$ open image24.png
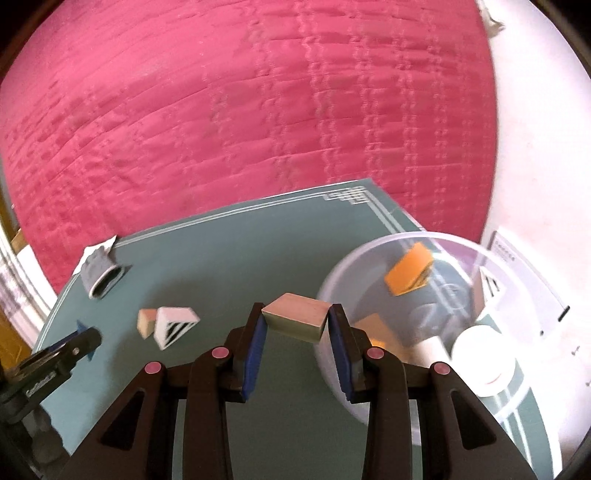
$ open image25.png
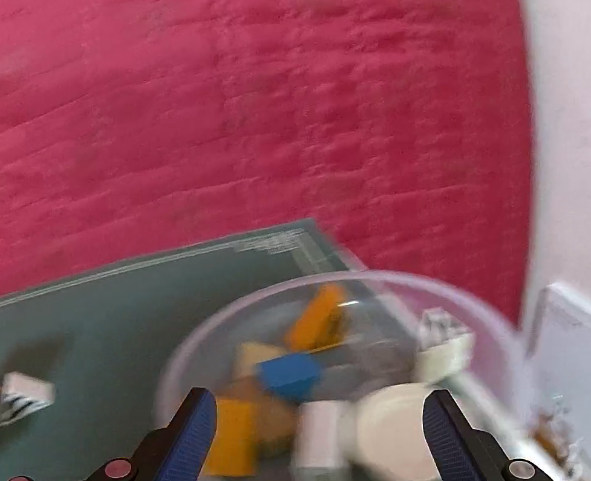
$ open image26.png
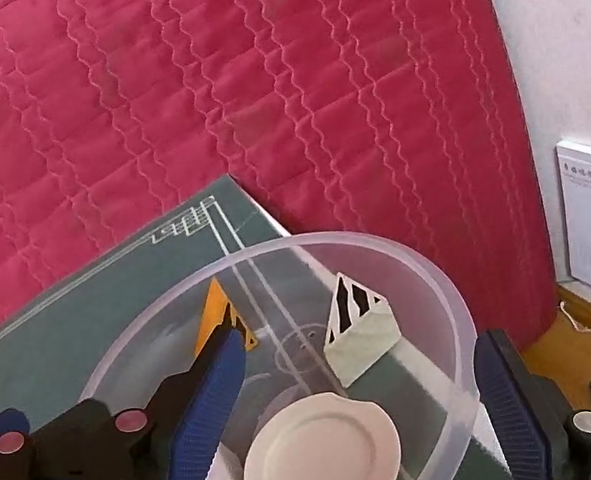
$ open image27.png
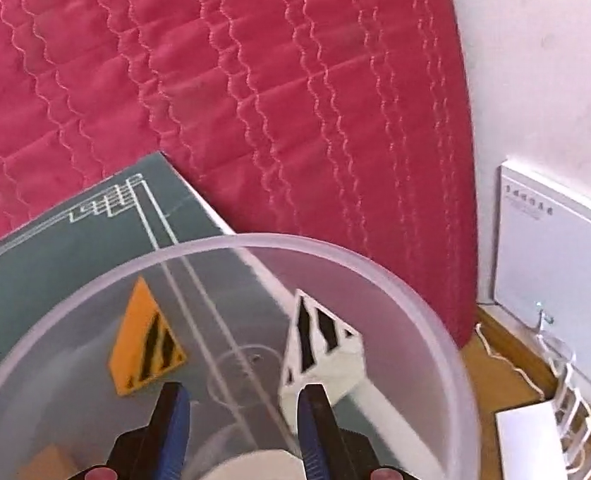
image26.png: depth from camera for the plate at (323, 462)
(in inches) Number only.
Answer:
6.3
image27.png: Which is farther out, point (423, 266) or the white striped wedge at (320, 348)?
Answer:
point (423, 266)
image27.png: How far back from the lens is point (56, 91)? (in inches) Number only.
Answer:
15.6
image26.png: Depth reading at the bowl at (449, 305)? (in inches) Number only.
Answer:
7.2
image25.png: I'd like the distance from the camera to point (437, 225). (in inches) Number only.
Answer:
25.0
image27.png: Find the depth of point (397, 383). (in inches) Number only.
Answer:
6.6
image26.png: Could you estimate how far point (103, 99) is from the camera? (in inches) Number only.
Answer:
18.6
